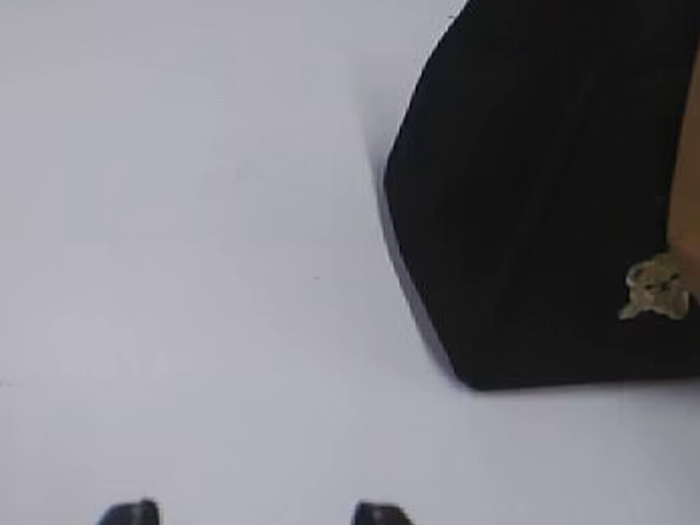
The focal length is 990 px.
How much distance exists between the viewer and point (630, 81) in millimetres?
327

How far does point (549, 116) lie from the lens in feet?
1.131

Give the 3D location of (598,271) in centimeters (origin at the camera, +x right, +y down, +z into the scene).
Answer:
(8.8, 0.4, 36.6)

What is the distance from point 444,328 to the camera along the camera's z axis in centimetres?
39.2

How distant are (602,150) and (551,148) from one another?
0.016 metres

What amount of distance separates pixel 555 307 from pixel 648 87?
0.087 metres

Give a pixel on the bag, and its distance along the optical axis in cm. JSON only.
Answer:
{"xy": [539, 158], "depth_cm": 35.0}

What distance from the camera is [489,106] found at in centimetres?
36.8

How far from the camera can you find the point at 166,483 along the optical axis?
323mm

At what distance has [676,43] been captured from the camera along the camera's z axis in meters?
0.318

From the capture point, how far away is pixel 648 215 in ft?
1.162

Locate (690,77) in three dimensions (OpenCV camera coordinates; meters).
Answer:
(0.104, -0.056, 0.325)

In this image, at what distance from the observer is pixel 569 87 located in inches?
13.31

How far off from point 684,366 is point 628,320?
0.124ft

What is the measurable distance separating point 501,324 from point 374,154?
0.120m
